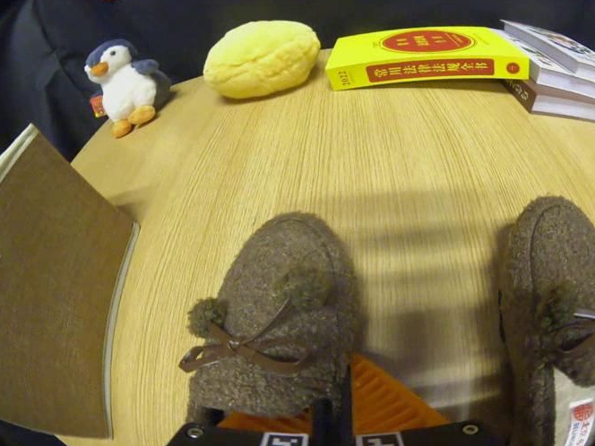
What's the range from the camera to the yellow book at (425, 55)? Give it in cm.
The depth is 27.4 centimetres.

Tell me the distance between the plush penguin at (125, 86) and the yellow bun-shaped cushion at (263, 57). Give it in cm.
~28.8 centimetres

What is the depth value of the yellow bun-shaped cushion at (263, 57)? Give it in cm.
I'd estimate 32.0 centimetres.

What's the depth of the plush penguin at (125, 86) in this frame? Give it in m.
0.410 metres or so.

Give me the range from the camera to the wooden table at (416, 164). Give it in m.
Estimated at 0.240 metres.

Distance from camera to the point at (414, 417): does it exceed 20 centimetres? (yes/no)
no

